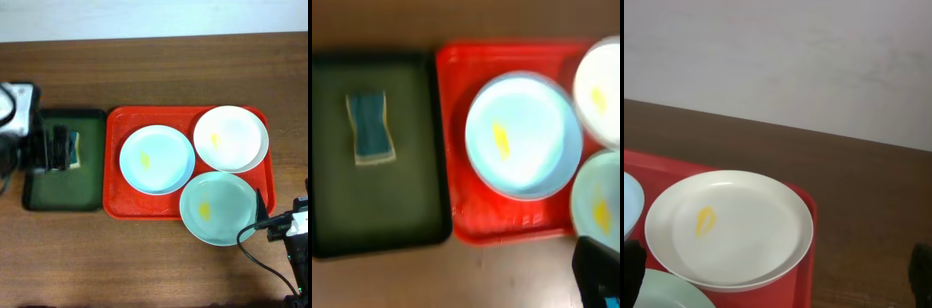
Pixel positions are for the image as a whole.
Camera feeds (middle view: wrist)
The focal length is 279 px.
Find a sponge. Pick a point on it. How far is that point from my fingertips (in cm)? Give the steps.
Where the fingertips would meet: pixel (435, 253), depth ≈ 9.5 cm
Sponge: pixel (370, 129), depth ≈ 37.8 cm
Forward = object depth - fingertip depth = 37.8 - 9.5 = 28.3 cm
Right of the fingertips ≈ -9.2 cm
Down from the fingertips ≈ -6.8 cm
Total distance = √(forward² + right² + down²) = √(28.3² + (-9.2)² + (-6.8)²) = 30.5 cm
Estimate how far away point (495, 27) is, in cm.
46.0
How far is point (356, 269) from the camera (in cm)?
37.4
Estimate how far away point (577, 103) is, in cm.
44.0
